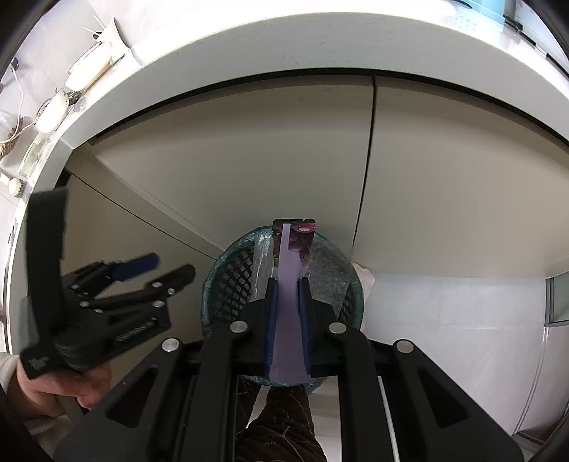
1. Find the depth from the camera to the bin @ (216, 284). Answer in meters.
0.388 m
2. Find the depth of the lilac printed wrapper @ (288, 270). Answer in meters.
0.129 m
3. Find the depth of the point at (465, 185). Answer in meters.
0.188 m
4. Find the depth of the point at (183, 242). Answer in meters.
0.553 m
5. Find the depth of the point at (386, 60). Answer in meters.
0.086 m
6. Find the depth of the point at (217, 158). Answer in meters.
0.242 m
